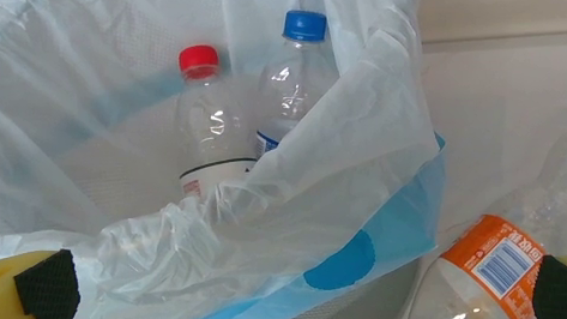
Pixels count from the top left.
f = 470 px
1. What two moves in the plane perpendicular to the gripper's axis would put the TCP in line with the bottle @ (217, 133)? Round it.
Go 3 inches to the left and 4 inches down.
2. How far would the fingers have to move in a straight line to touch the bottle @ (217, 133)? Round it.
Around 11 inches, I'd say.
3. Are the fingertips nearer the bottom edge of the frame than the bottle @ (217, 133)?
Yes.
